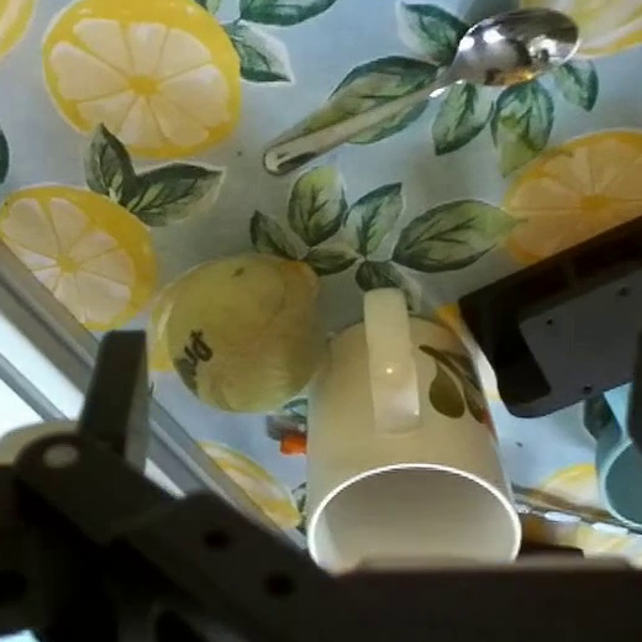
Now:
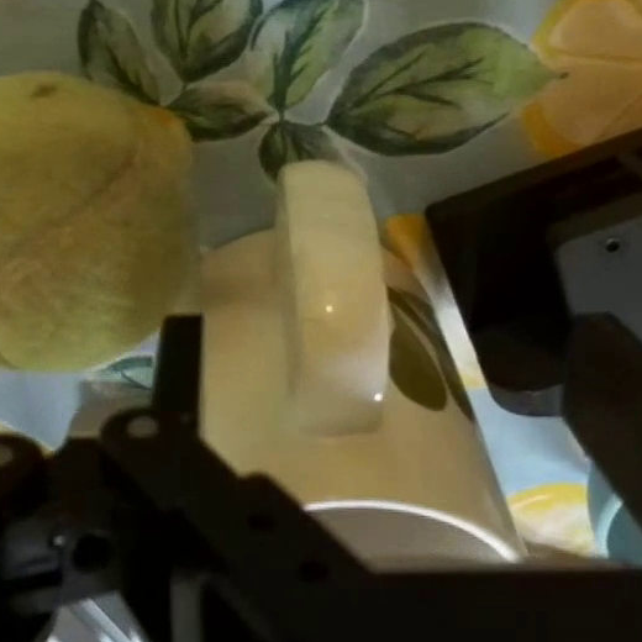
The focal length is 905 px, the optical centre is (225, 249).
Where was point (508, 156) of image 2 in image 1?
[502, 266]
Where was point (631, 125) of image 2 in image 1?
[574, 242]
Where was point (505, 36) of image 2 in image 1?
[485, 204]
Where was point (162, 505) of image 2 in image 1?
on the gripper
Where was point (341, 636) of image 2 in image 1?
on the gripper
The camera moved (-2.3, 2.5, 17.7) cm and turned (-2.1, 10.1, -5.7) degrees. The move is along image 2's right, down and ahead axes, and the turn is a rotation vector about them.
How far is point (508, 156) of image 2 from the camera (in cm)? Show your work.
In image 1: (502, 266)
Lens distortion: small
Without the rotation = (502, 266) rotated by (2.1, -10.1, 5.7) degrees = (334, 251)
Parallax in x = 334 - 508 = -174 px
Pixels from centre = 334 - 225 = 109 px
Depth = (focal length × move right - pixels from centre × move ahead) / parallax = (905 × (-2.3) - 109 × 17.7) / (-174) = (-2081.5 - 1929.3) / (-174) = -4010.8 / (-174) = 23.1 cm
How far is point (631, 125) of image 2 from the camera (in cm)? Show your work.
In image 1: (574, 242)
Lens distortion: small
Without the rotation = (574, 242) rotated by (2.1, -10.1, 5.7) degrees = (402, 235)
Parallax in x = 402 - 631 = -229 px
Pixels from centre = 402 - 225 = 177 px
Depth = (focal length × move right - pixels from centre × move ahead) / parallax = (905 × (-2.3) - 177 × 17.7) / (-229) = (-2081.5 - 3132.9) / (-229) = -5214.4 / (-229) = 22.8 cm
